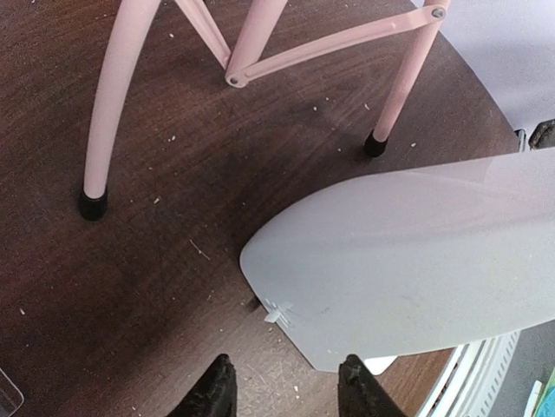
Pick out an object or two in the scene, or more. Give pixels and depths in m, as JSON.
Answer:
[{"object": "metronome", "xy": [408, 261], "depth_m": 0.085}]

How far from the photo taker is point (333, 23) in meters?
0.311

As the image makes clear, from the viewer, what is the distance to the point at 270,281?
0.154m

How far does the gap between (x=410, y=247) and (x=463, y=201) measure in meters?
0.023

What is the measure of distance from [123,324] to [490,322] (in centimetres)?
18.6

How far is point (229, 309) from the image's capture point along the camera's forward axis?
182 mm

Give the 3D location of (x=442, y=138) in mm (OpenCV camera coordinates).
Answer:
(203, -101, 330)

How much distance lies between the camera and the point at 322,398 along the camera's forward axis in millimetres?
187

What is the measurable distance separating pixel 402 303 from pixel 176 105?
0.668 feet

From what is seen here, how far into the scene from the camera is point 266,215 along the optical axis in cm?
20.9

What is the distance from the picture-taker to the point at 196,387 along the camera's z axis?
69 mm

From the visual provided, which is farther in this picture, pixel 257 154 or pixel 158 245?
pixel 257 154

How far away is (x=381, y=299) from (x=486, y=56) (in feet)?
2.068

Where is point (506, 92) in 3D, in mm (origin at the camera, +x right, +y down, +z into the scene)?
(472, -266, 460)

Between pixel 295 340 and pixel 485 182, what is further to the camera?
pixel 295 340

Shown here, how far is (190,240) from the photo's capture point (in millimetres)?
184

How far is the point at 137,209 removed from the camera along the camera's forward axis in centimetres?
17.5

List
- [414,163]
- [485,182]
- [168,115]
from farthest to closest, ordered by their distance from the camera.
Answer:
[414,163], [168,115], [485,182]
